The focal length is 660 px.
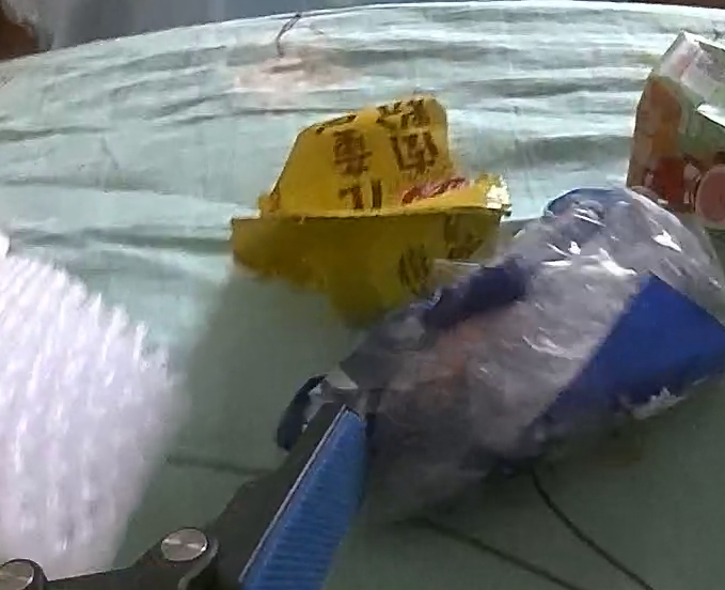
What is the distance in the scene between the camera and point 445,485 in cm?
13.1

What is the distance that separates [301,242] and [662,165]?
11.0cm

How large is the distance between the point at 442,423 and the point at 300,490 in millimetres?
42

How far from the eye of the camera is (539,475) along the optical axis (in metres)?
0.151

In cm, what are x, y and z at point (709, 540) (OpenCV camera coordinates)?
(7.6, 5.9, 13.2)

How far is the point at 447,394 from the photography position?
0.127 meters

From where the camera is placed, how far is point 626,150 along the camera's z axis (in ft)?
0.707

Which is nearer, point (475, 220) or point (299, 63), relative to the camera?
point (475, 220)

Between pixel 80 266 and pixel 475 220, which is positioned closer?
pixel 475 220

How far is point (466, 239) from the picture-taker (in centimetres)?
16.0

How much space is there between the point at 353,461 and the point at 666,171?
0.135 metres

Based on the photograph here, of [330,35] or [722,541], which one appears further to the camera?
[330,35]

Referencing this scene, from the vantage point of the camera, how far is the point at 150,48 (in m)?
0.297

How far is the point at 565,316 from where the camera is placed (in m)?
0.128

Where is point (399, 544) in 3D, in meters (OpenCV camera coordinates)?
(0.006, 0.057, 0.146)

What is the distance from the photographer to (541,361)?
12.5cm

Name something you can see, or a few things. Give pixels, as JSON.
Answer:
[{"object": "blue-and-clear plastic bag", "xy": [555, 348]}]

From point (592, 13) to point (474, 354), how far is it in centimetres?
21.6
